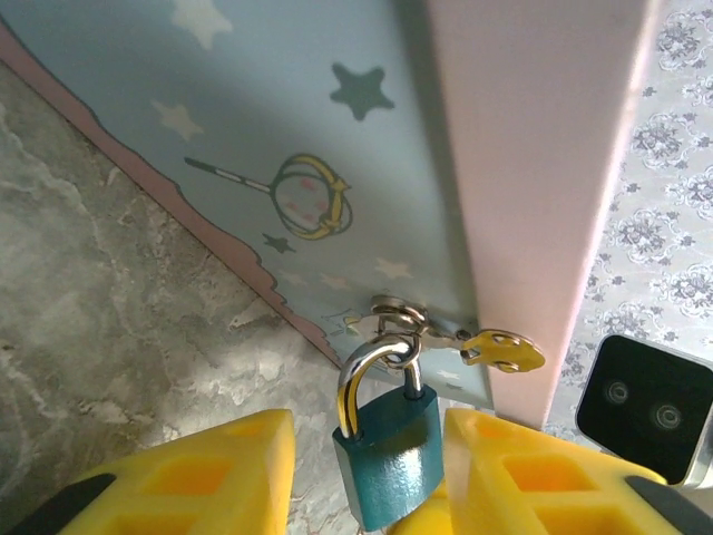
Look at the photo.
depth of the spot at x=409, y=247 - 2.8 in
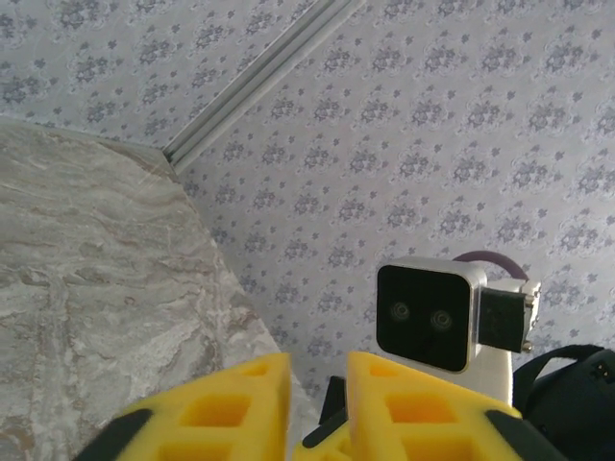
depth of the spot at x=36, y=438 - 12.0 in
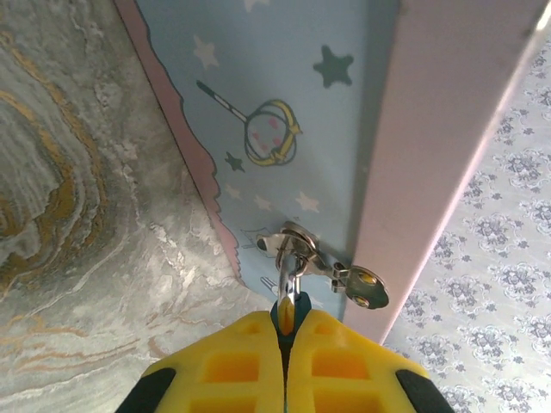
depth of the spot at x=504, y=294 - 21.7 in
